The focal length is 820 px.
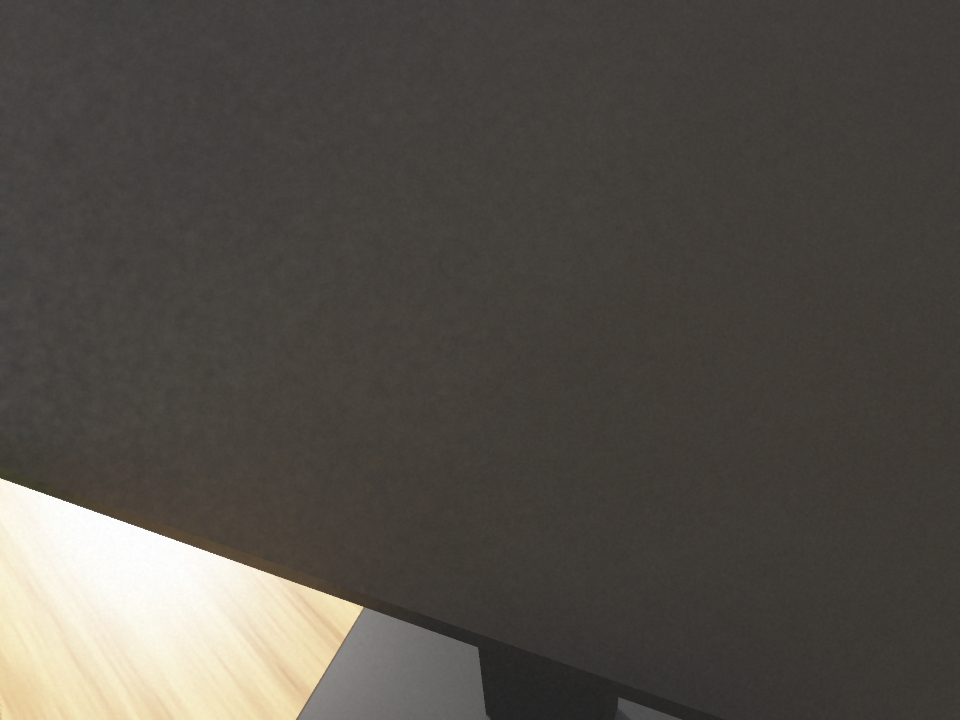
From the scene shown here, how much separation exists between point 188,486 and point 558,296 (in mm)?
205

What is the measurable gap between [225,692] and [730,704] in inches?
9.88

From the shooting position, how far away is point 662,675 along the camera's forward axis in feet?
0.927

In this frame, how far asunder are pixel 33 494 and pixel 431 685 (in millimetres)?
295

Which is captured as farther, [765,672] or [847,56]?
[765,672]

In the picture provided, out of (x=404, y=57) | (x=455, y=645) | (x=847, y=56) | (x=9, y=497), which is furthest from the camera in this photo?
(x=9, y=497)

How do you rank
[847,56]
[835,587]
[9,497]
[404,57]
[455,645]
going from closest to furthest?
[847,56], [404,57], [835,587], [455,645], [9,497]

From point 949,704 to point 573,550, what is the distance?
0.371 feet

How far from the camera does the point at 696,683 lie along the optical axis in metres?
0.277

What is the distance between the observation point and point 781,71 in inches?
5.82

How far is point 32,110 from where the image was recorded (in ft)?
0.767

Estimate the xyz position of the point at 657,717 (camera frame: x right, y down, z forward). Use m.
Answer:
(0.080, 0.162, 0.372)

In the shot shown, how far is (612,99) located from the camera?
0.164 m

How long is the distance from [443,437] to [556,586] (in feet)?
0.224

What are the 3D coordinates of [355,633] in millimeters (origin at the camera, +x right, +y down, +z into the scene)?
(-63, 138, 416)

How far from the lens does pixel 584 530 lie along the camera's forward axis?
251mm

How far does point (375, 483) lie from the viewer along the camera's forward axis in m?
0.280

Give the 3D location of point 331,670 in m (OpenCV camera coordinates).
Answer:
(-0.072, 0.151, 0.401)

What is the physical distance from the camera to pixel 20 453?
0.382 m

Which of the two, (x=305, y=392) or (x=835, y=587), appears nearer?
(x=835, y=587)

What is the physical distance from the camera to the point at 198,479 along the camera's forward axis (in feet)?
1.079

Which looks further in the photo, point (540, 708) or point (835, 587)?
point (540, 708)
